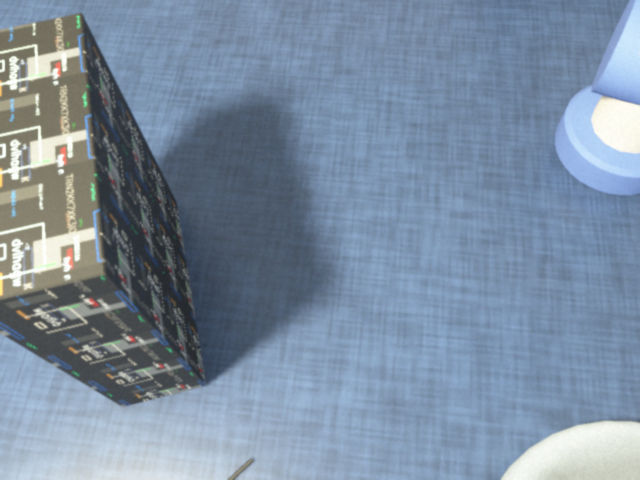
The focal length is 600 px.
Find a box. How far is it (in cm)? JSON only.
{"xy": [88, 224], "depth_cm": 27.5}
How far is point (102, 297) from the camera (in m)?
0.282
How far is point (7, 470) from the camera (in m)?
0.430
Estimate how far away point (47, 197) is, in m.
0.282
